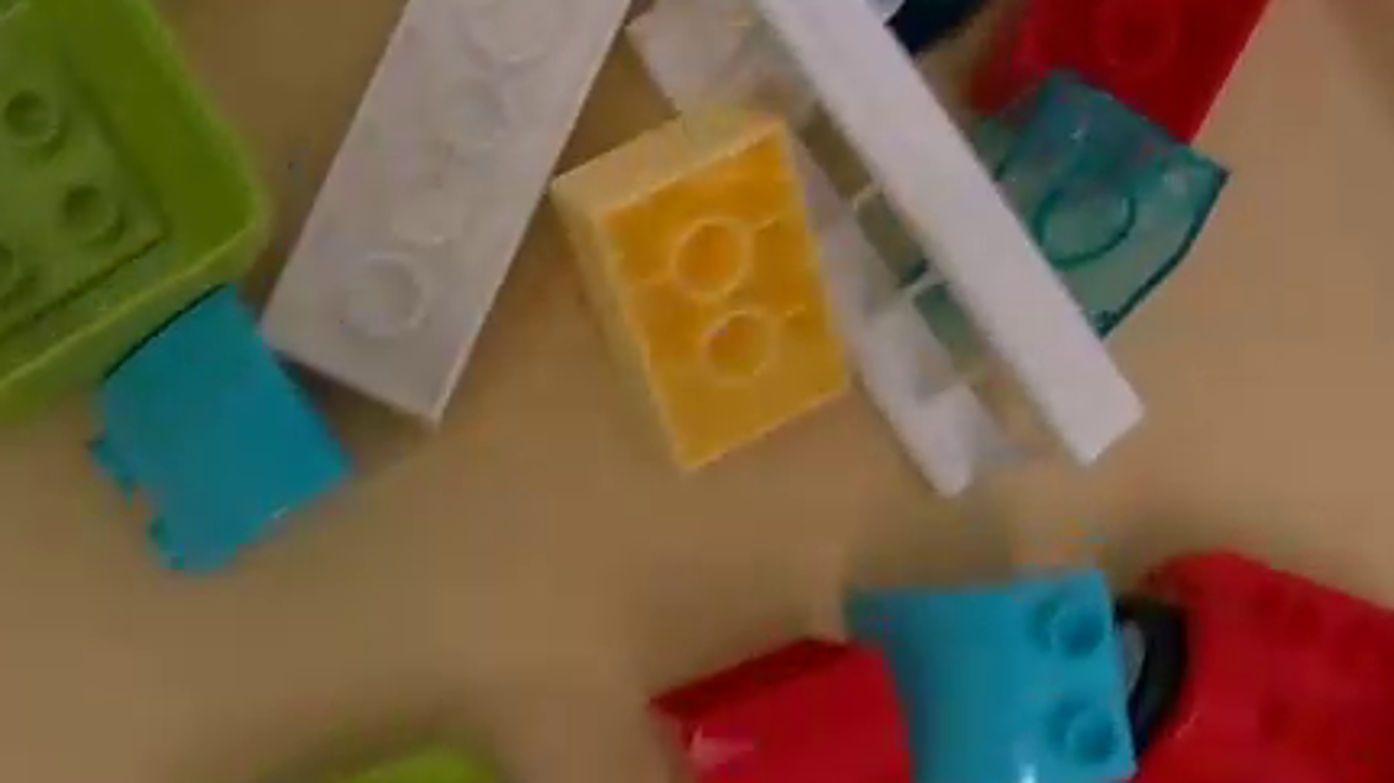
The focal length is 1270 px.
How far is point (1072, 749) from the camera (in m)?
0.189
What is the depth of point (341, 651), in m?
0.212
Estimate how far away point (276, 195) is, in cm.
21.0
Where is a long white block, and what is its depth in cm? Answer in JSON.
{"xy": [813, 8], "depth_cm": 17.6}
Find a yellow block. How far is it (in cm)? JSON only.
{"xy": [684, 221], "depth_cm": 18.5}
